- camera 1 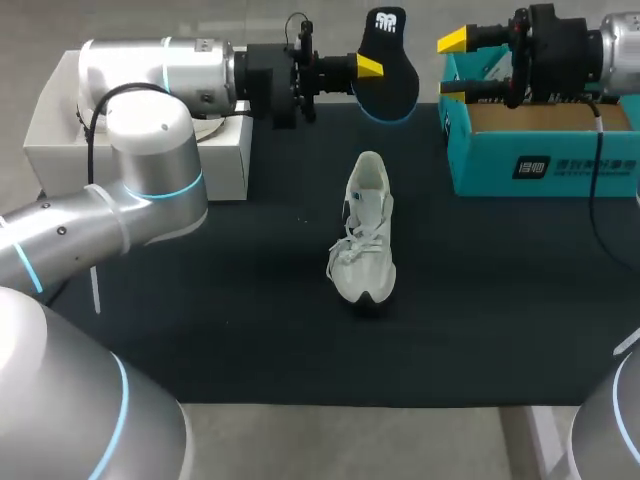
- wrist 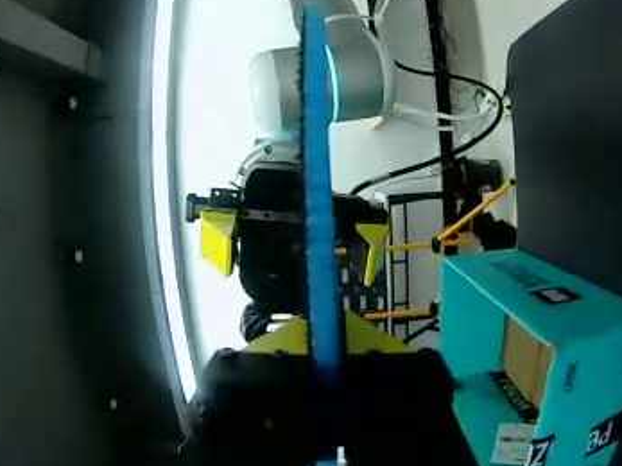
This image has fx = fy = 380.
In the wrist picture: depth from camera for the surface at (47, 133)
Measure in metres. 2.54 meters.
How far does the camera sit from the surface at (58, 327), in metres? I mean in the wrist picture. 2.68 meters.
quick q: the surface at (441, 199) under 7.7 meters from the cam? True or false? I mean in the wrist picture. True.
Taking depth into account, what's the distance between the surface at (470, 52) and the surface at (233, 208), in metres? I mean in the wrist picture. 2.79 meters.
